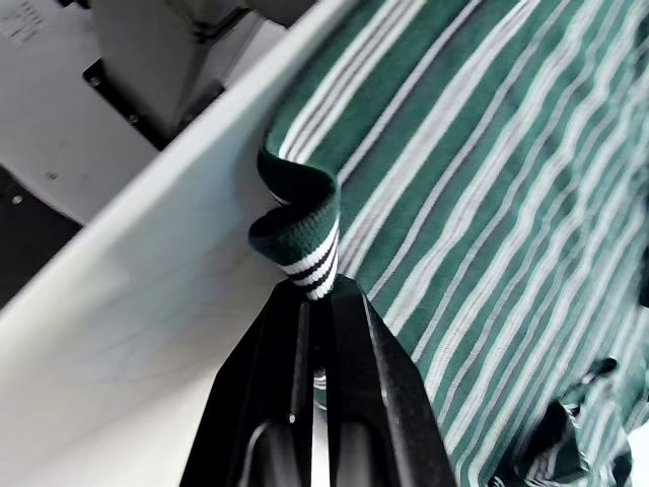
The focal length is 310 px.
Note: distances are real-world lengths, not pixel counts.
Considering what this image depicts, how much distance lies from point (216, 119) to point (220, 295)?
53mm

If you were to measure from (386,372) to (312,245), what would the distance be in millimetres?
30

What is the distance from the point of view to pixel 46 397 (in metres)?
0.089

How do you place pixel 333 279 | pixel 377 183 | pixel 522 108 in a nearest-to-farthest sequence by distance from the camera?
1. pixel 333 279
2. pixel 377 183
3. pixel 522 108

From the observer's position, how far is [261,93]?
0.088 metres

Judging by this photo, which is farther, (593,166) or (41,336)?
(593,166)

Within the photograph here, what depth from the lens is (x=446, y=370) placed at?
0.453 ft

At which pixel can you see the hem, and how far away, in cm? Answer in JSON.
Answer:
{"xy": [303, 244], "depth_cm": 6.6}

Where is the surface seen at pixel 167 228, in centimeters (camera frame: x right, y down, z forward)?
(-4.5, -1.0, 9.0)

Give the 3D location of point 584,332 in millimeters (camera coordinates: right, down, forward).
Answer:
(173, 46, 202)

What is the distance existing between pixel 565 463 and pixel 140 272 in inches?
9.77

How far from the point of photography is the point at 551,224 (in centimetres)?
16.1

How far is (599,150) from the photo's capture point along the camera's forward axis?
172mm

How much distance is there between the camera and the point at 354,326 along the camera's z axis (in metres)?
0.067

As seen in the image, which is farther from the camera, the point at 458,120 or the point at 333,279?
the point at 458,120

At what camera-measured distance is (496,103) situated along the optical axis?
0.124 meters

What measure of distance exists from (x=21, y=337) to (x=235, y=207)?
68 mm

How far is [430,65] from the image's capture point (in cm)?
10.6
